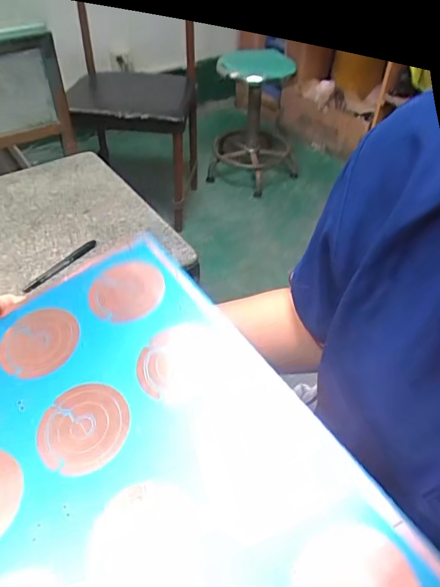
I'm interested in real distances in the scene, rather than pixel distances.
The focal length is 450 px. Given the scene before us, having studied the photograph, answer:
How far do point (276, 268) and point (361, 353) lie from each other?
1188 millimetres

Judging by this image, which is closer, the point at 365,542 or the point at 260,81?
the point at 365,542

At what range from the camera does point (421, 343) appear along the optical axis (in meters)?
0.268

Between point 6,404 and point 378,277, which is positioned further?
point 6,404

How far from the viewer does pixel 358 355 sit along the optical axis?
1.009 ft

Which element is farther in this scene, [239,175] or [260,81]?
[239,175]

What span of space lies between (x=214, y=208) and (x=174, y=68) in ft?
3.349

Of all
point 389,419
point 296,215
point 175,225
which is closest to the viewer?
point 389,419

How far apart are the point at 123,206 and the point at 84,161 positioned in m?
0.182

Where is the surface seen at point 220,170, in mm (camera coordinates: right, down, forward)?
(1, -478, 1774)

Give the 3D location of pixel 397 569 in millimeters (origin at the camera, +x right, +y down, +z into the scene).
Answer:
(94, 146, 241)

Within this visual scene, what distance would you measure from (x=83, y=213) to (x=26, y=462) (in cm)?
55.4

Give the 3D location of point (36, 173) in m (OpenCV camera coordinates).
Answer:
(-0.350, -0.230, 0.869)

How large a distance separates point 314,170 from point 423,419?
5.616ft

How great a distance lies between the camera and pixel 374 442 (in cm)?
31.2

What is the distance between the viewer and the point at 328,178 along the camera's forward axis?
183.3cm

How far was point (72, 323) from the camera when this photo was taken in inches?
14.37

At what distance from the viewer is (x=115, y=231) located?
0.766m

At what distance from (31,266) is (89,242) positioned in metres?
0.097

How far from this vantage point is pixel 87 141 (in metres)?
1.766

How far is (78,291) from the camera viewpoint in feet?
1.262

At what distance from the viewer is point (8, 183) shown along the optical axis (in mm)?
831

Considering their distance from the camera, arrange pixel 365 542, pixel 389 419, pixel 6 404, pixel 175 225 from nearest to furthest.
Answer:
pixel 365 542
pixel 389 419
pixel 6 404
pixel 175 225
